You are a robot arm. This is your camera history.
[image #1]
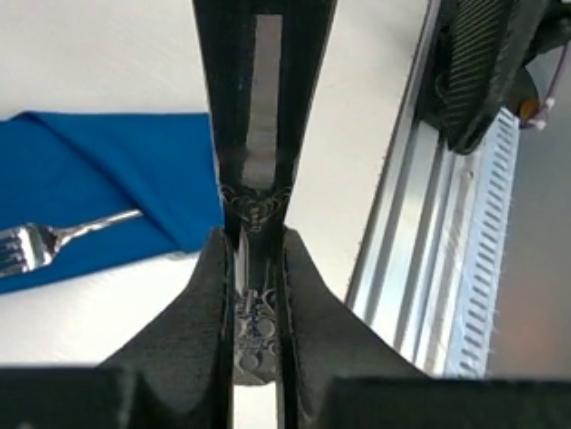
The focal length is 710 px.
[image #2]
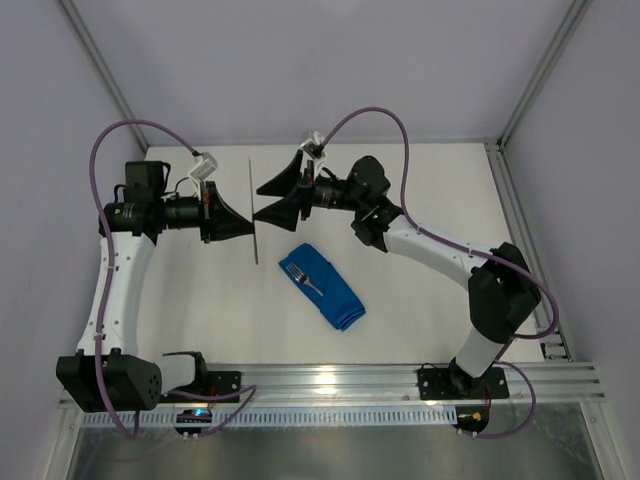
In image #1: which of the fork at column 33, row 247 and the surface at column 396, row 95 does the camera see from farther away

surface at column 396, row 95

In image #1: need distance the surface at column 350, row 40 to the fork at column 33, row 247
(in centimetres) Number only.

34

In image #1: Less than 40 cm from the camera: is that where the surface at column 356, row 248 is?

No

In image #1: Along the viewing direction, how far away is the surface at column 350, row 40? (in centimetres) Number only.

63

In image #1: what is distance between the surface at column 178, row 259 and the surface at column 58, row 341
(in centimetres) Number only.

9

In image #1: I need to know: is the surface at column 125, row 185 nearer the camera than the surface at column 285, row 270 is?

No

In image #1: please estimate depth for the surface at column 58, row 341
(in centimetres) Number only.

42

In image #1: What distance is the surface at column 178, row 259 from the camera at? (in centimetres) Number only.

47

